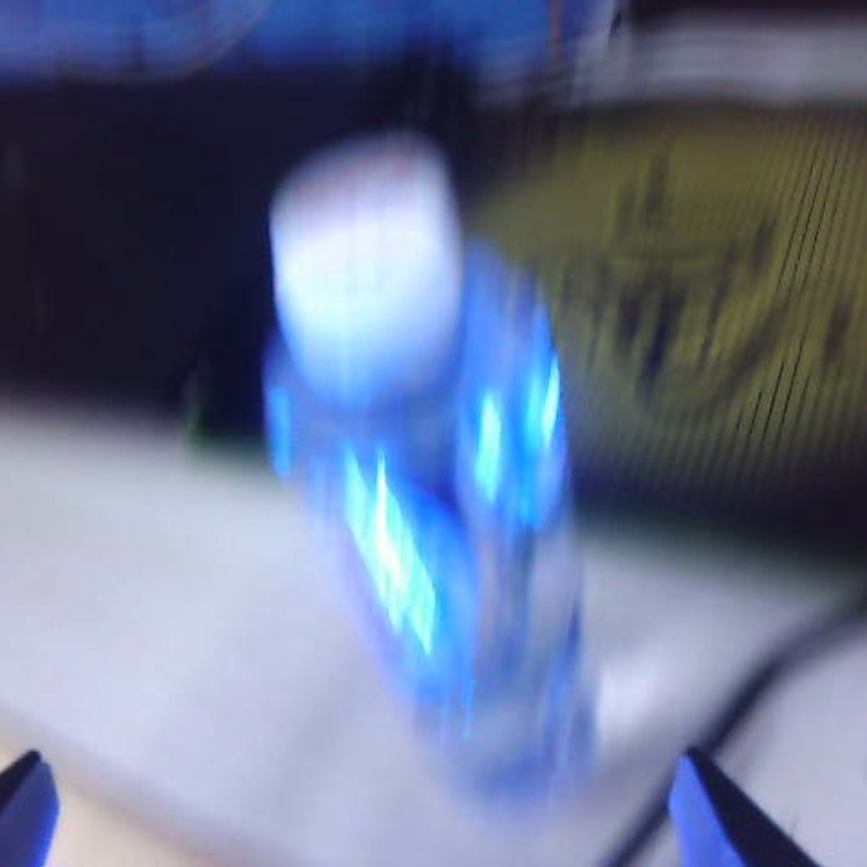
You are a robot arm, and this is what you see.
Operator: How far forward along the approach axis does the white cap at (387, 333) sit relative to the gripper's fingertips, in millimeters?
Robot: 77
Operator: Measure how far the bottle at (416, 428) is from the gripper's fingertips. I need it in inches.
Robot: 3.0
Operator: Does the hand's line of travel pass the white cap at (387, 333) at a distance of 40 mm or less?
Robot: yes
